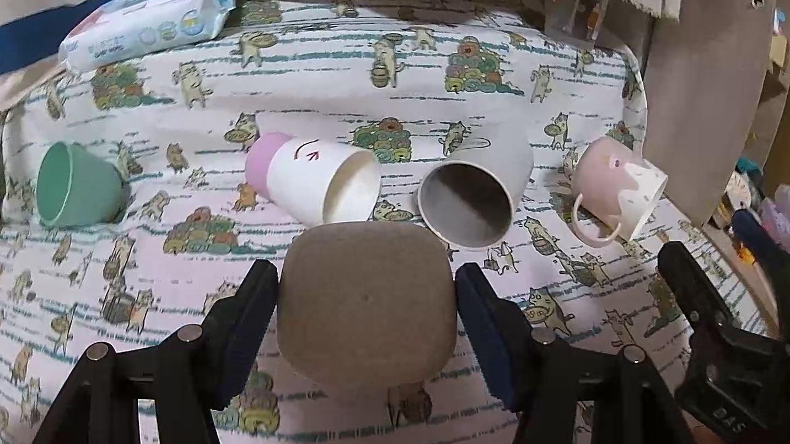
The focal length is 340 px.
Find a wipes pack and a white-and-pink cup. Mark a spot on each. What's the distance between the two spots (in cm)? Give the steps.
Wipes pack: pixel (150, 22), depth ≈ 26.0 cm
White-and-pink cup: pixel (318, 178), depth ≈ 25.2 cm
Difference across the image ≈ 23.5 cm
Depth difference = 26.0 − 25.2 = 0.8 cm
Straight-line distance = √(difference across the image² + depth difference²) = √(23.5² + 0.8²) = 23.5 cm
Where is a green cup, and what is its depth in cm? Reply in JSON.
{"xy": [76, 183], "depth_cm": 25.4}
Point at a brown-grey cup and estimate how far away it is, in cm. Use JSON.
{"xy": [366, 308], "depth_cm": 10.2}
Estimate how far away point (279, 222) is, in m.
0.307
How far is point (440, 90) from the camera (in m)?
0.348
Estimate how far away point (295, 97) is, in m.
0.332
